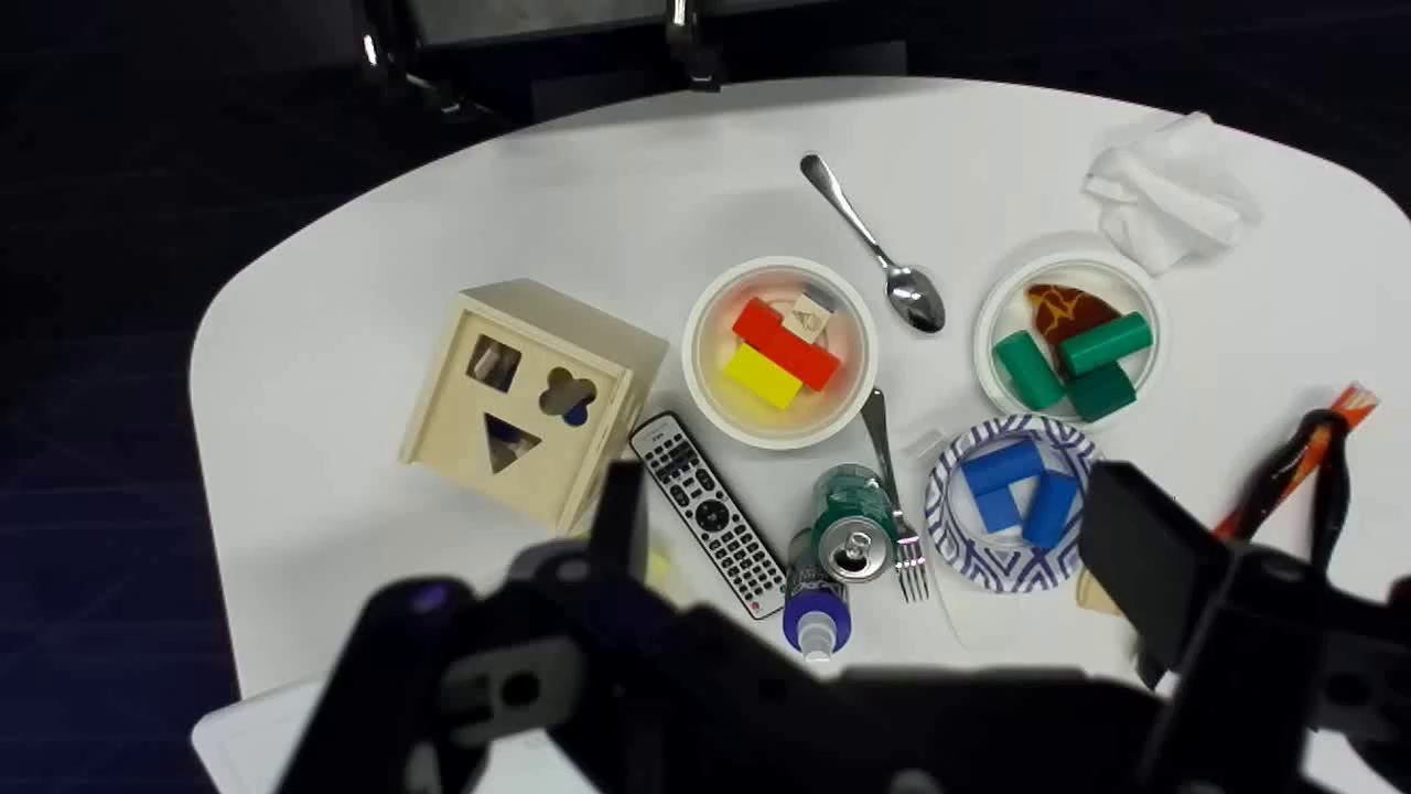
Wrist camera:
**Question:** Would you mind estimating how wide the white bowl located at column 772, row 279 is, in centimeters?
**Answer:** 15.8 cm

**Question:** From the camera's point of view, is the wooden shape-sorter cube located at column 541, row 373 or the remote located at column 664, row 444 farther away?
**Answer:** the remote

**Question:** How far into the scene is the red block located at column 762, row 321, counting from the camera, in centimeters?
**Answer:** 66.2 cm

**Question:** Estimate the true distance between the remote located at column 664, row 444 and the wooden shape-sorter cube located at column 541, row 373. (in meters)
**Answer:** 0.157 m

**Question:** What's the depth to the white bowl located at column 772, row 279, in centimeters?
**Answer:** 66.3 cm

